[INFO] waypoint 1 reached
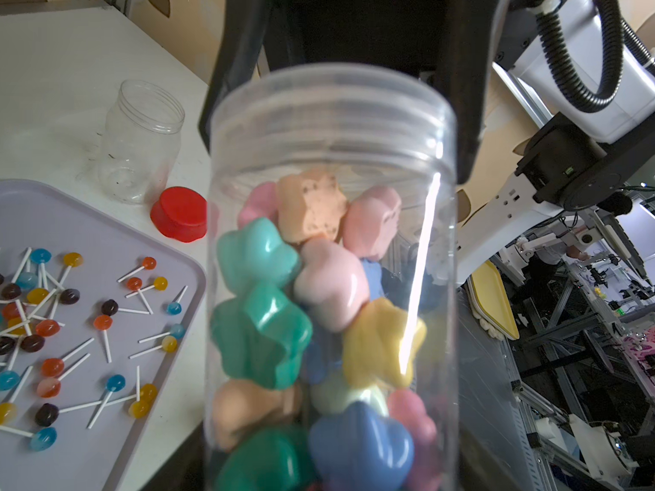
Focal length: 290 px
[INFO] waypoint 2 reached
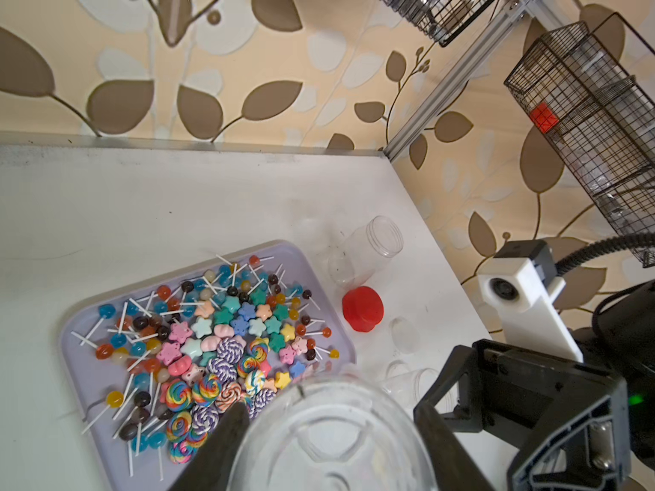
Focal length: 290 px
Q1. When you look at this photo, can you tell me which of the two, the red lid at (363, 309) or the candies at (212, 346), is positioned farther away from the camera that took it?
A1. The red lid

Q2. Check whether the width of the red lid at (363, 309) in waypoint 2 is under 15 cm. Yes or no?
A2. Yes

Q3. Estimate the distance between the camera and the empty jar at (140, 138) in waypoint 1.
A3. Roughly 30.8 cm

